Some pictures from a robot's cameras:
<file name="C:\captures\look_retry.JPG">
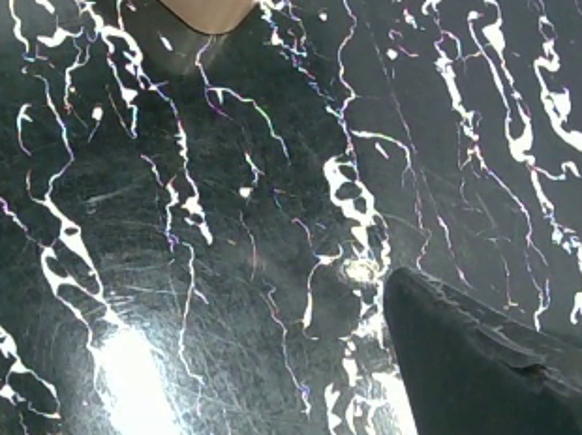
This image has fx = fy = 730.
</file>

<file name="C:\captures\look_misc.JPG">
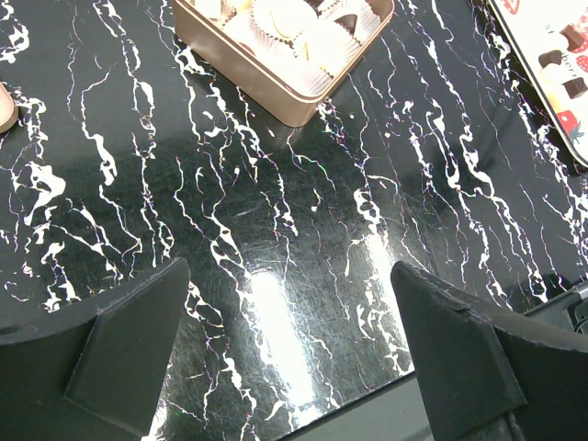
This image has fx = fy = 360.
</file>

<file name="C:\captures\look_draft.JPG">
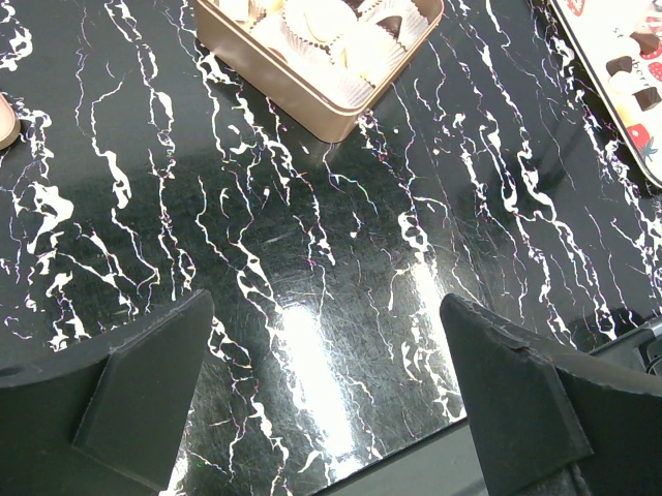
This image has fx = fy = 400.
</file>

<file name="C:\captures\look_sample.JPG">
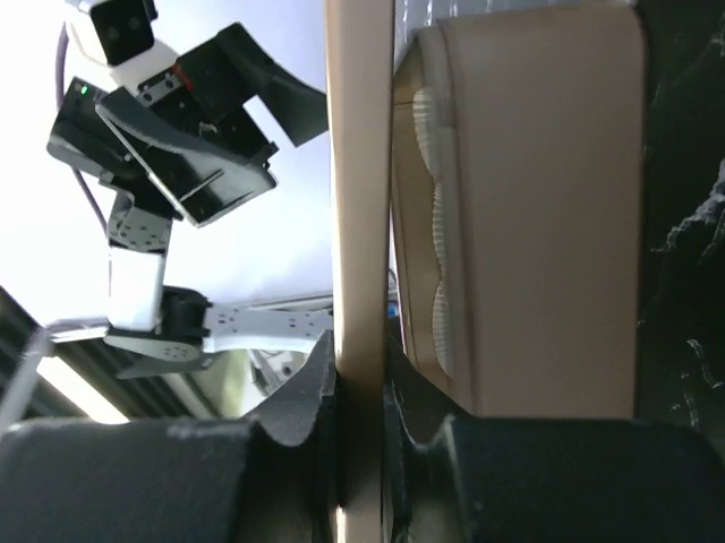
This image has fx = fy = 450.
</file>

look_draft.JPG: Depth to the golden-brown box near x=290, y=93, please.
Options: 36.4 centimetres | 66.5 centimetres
36.4 centimetres
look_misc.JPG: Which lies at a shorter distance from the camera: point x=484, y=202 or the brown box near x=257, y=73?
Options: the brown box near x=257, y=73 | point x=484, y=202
the brown box near x=257, y=73
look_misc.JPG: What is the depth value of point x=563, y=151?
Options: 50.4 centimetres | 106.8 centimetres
50.4 centimetres
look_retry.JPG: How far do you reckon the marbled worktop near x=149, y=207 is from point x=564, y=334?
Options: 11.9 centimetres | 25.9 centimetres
25.9 centimetres
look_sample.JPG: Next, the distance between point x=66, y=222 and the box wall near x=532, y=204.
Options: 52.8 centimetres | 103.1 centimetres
103.1 centimetres
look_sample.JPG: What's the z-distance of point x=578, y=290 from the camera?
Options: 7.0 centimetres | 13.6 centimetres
13.6 centimetres
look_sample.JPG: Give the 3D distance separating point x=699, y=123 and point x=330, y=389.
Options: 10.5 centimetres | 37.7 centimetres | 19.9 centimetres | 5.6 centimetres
10.5 centimetres
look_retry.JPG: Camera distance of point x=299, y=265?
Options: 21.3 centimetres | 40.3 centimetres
40.3 centimetres
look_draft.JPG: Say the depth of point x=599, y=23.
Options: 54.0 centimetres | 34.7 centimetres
54.0 centimetres
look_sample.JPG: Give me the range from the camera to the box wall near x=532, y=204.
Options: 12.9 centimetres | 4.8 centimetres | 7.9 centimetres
12.9 centimetres
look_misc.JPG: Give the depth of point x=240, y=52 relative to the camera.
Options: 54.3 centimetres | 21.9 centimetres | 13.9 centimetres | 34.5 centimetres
34.5 centimetres
